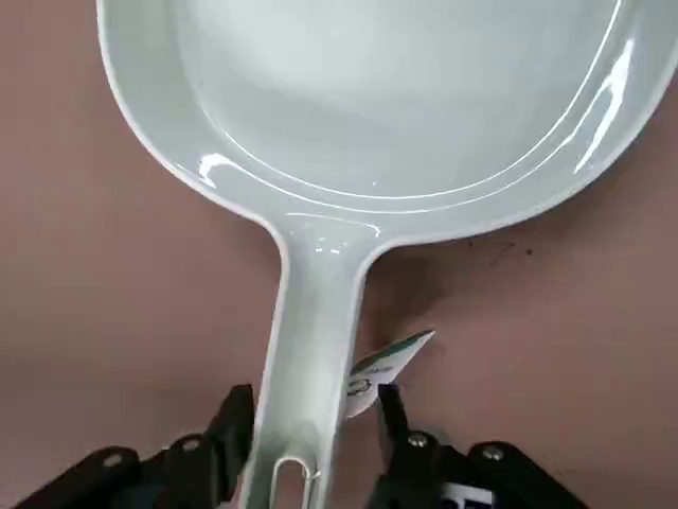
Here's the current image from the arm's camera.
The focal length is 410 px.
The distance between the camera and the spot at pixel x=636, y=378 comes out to 19.9 cm.
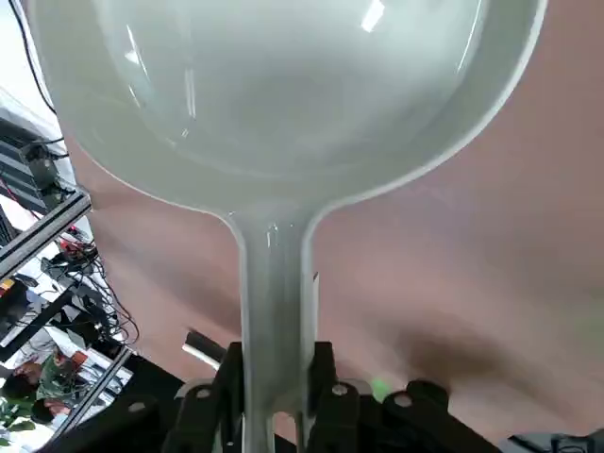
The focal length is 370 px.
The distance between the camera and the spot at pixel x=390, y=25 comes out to 18.6 cm.
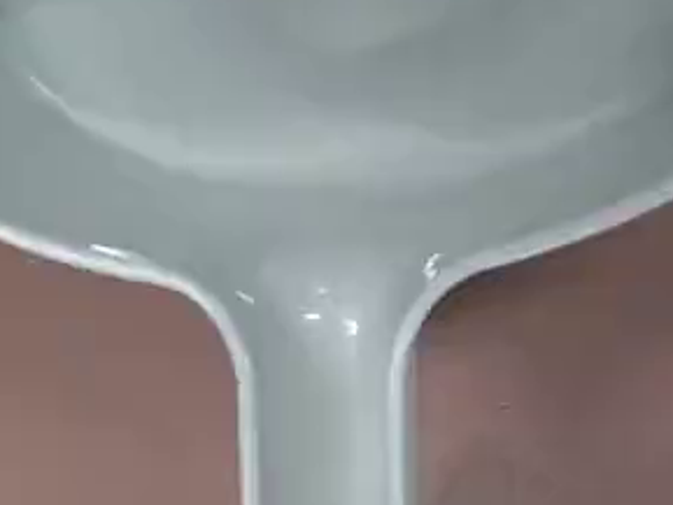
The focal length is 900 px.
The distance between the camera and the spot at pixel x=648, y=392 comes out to 21.8 cm.
